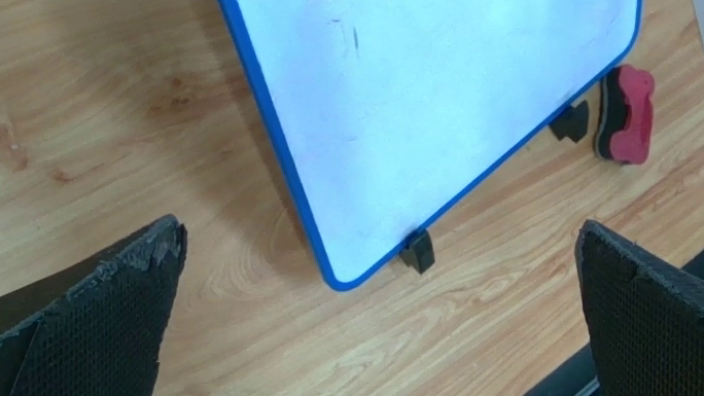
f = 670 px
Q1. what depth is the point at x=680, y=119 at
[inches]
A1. 20.7 in

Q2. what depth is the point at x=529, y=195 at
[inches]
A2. 18.3 in

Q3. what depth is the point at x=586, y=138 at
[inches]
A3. 19.1 in

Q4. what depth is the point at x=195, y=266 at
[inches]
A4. 14.8 in

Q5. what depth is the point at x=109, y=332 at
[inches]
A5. 4.4 in

